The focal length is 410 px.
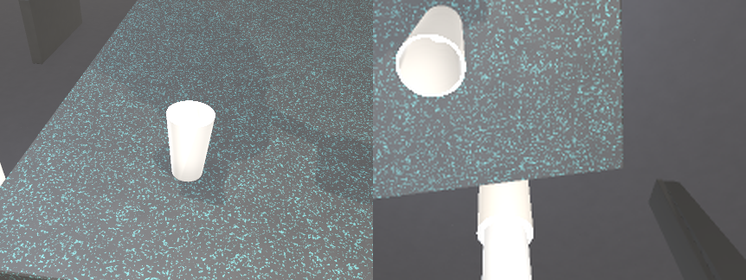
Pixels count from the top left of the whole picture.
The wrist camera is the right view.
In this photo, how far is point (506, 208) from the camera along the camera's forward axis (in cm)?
65.1

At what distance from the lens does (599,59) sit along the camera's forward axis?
0.519 m

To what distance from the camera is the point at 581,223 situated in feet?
6.390

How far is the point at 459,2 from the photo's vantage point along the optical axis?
44.8 centimetres

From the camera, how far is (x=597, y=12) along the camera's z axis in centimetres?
48.2
